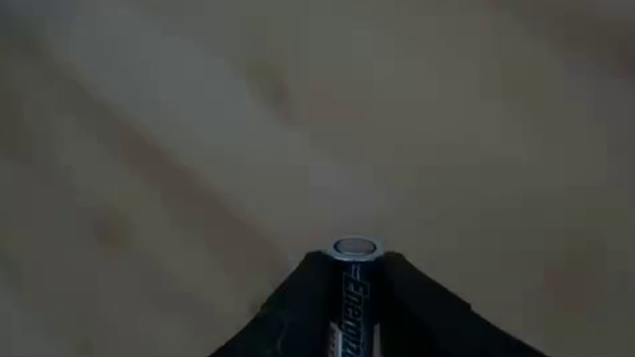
### From where this photo was taken, how far away is the Energizer battery located at (354, 317)?
A. 9.5 centimetres
B. 6.0 centimetres
A

### what is distance of the spot at (117, 190) to the camera
A. 18.7 centimetres
B. 7.2 centimetres
C. 11.6 centimetres
D. 4.5 centimetres
A

### Kindly provide the distance between the Energizer battery located at (354, 317) and the spot at (316, 247).
A. 12.4 centimetres
B. 7.0 centimetres
B

### For my depth test, please say which of the spot at (316, 247) and the spot at (68, 55) is the farther object.
A. the spot at (316, 247)
B. the spot at (68, 55)
B

### Of the two, the spot at (449, 153) and the spot at (448, 333), which one is farther back?
A. the spot at (449, 153)
B. the spot at (448, 333)
A

### i need the depth for the spot at (258, 109)
A. 10.1 centimetres
B. 31.2 centimetres
C. 17.7 centimetres
D. 54.8 centimetres
C

